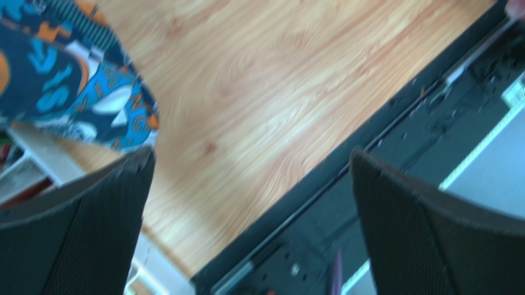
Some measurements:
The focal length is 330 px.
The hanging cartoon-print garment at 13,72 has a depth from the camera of 20.3 centimetres.
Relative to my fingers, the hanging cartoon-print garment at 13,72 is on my left.
